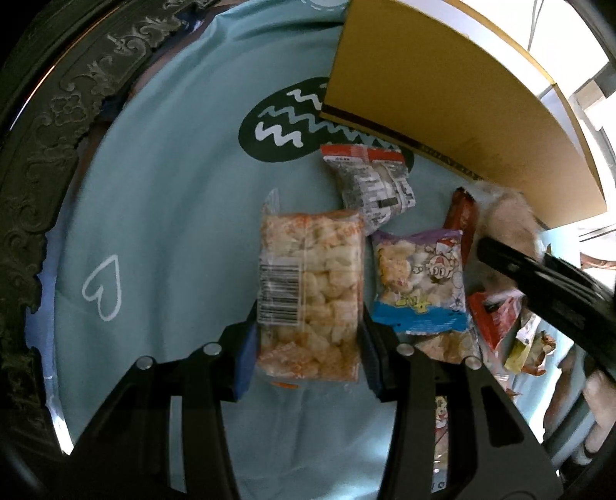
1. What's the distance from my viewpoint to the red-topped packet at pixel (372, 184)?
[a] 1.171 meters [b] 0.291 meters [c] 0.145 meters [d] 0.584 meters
c
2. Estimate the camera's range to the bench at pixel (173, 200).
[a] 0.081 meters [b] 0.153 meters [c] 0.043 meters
b
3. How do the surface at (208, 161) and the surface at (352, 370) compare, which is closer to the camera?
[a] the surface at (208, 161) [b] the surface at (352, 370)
b
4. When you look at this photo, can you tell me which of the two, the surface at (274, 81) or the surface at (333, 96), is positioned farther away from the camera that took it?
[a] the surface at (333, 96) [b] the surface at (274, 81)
b
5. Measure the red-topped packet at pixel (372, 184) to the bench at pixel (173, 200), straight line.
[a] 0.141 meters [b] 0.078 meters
a
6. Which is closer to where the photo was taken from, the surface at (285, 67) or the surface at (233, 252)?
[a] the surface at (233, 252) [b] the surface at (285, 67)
a
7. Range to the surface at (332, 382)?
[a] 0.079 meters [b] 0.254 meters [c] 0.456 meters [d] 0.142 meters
d
